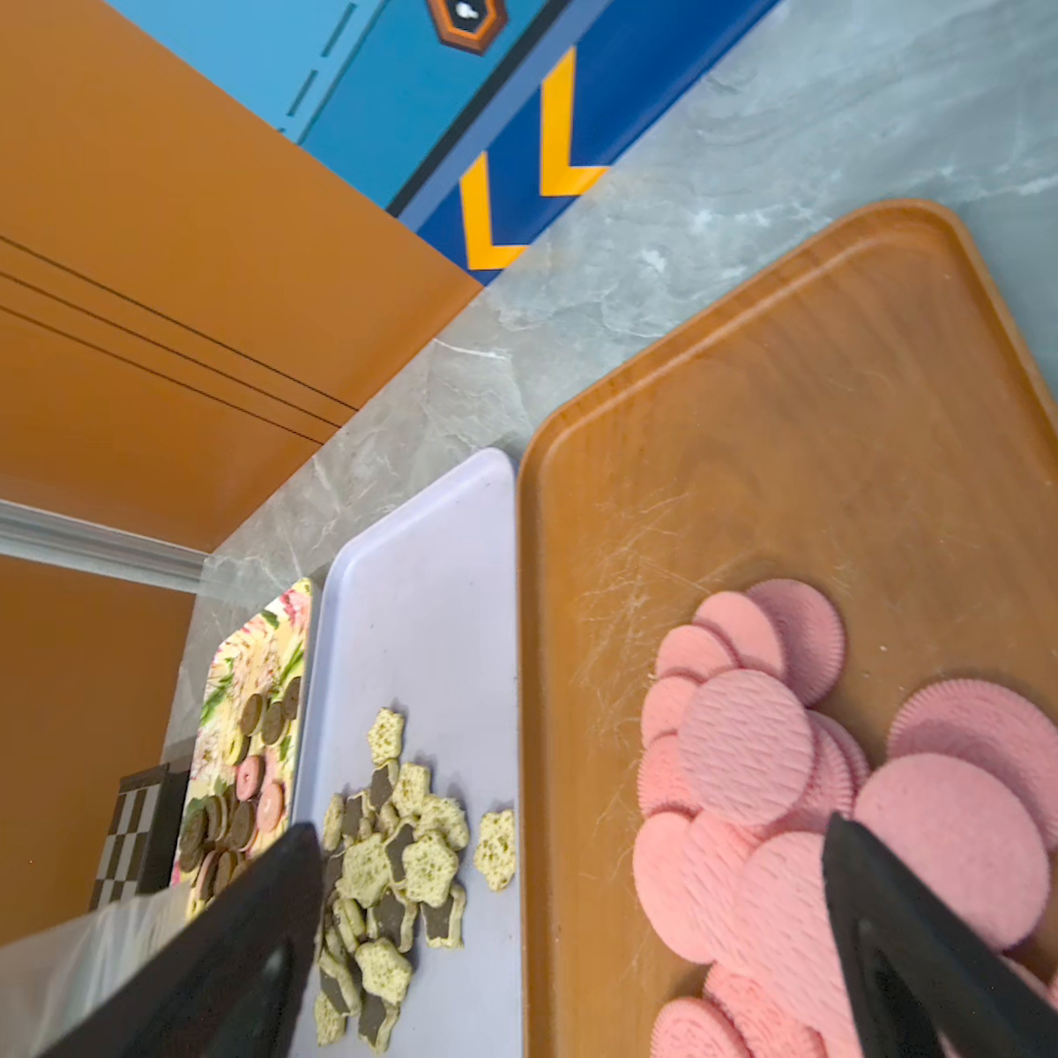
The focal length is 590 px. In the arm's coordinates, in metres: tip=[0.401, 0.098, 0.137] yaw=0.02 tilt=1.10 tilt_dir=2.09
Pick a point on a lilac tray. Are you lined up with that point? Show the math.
Lilac tray: at (422, 568)
Where the gripper would land, going straight down: (864, 838)
Gap right in the picture ≈ -0.257 m
Gap up in the picture ≈ 0.142 m
Picture right, in the arm's axes = (cos(yaw), sin(yaw)) = (cos(0.02), sin(0.02)) = (1.000, 0.020)
Picture up, in the arm's axes = (-sin(yaw), cos(yaw)) = (-0.020, 1.000)
Move = gap right × picture right + gap up × picture up = -0.257 × (1.000, 0.020) + 0.142 × (-0.020, 1.000) = (-0.260, 0.137) m
Goal = tip + move = (0.401, 0.098) + (-0.260, 0.137) = (0.141, 0.235) m
Distance to move = √((-0.260)² + 0.137²) = 0.294 m
Lined up (within 0.02 m)? 0.294 ≥ 0.02, so no
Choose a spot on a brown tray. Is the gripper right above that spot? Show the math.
Brown tray: at (844, 411)
Where the gripper would land, going straight down: (864, 838)
Gap right in the picture ≈ 0.019 m, after correcting for the viewing angle (in raw pixels, the point is left of the landing spot)
Gap up in the picture ≈ 0.132 m
Picture right, in the arm's axes = (cos(yaw), sin(yaw)) = (cos(0.02), sin(0.02)) = (1.000, 0.020)
Picture up, in the arm's axes = (-sin(yaw), cos(yaw)) = (-0.020, 1.000)
Move = gap right × picture right + gap up × picture up = 0.019 × (1.000, 0.020) + 0.132 × (-0.020, 1.000) = (0.016, 0.132) m
Goal = tip + move = (0.401, 0.098) + (0.016, 0.132) = (0.417, 0.230) m
Distance to move = √(0.016² + 0.132²) = 0.133 m
Lined up (within 0.02 m)? 0.133 ≥ 0.02, so no
